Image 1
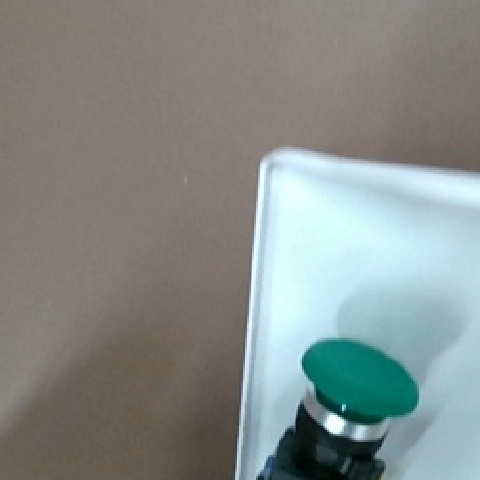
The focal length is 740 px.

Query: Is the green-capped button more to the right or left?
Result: right
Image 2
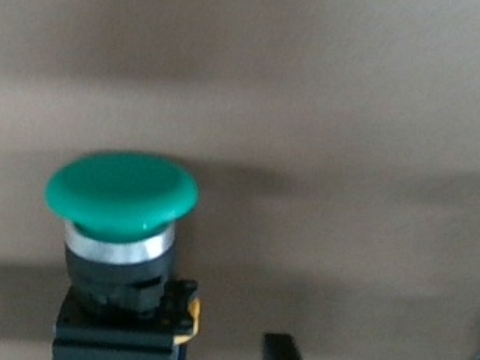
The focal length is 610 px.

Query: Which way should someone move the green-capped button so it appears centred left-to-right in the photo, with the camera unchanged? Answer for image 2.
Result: right
